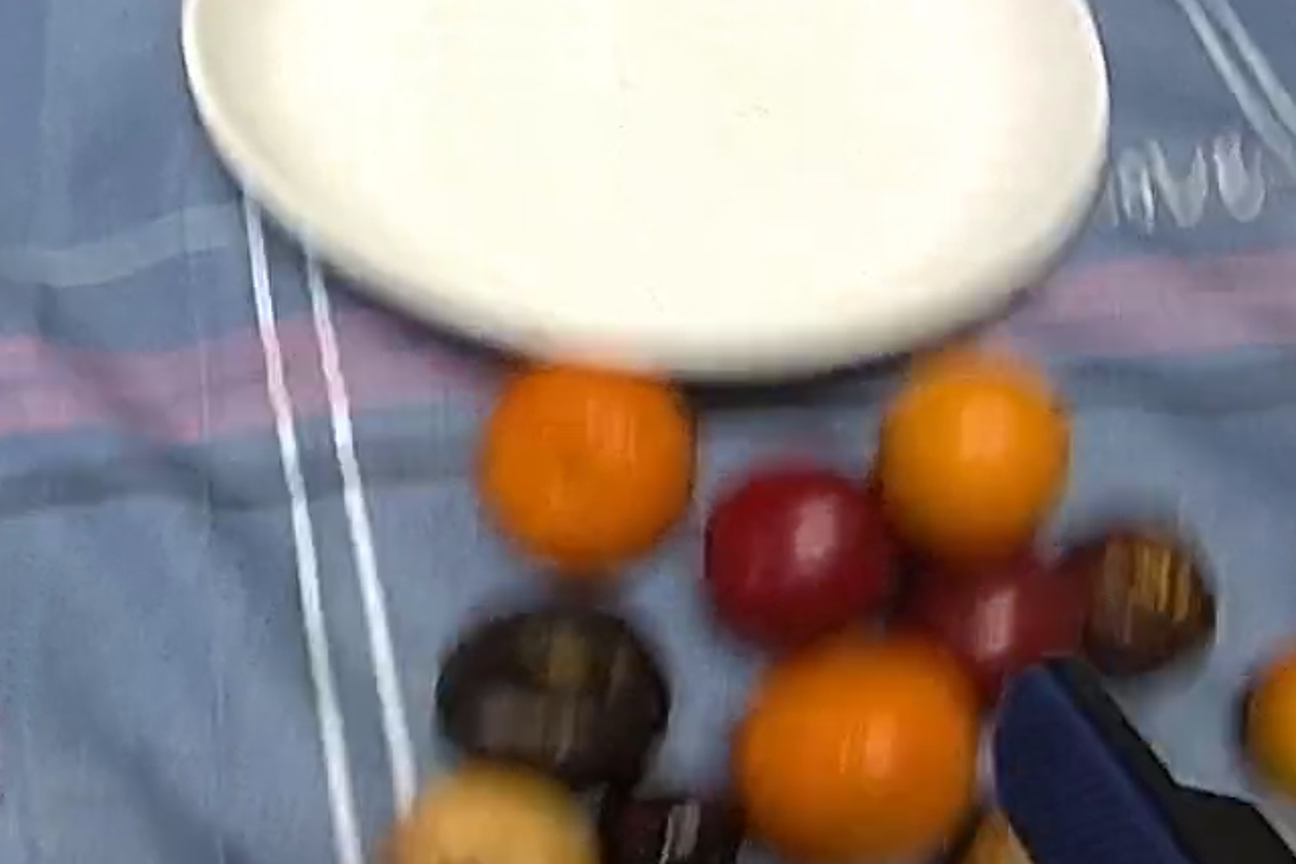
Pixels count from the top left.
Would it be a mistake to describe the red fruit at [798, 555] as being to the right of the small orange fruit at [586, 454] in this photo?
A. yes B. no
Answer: B
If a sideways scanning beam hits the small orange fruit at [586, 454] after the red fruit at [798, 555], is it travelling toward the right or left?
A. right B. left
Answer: B
